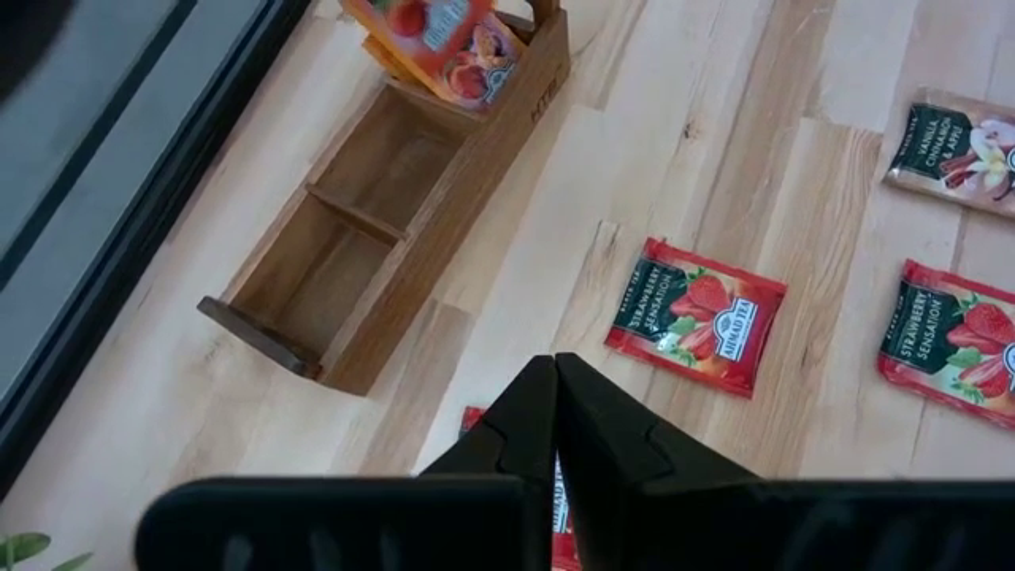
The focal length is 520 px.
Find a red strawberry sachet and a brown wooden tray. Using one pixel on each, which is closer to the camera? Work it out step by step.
Red strawberry sachet: at (692, 324), depth ≈ 26.6 cm
Brown wooden tray: at (322, 300), depth ≈ 30.5 cm
Compare the depths: 26.6 < 30.5
Answer: red strawberry sachet
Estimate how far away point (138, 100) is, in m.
1.589
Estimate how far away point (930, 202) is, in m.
0.269
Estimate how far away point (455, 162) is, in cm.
26.9
